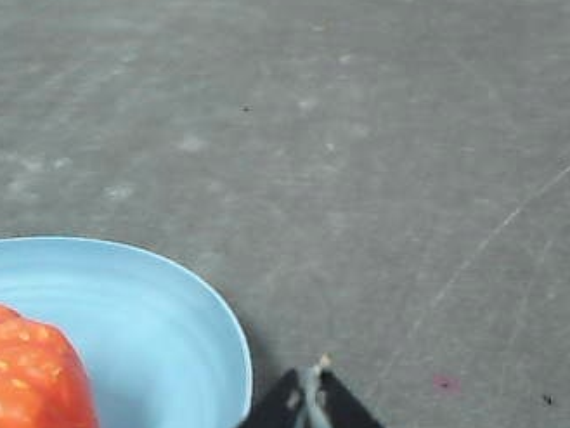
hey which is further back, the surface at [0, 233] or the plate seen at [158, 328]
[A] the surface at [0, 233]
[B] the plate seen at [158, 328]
A
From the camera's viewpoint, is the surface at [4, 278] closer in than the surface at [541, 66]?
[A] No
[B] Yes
B
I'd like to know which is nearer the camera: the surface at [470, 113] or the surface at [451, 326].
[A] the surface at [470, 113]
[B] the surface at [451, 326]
B
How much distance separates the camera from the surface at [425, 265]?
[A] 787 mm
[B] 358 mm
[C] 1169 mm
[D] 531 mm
B
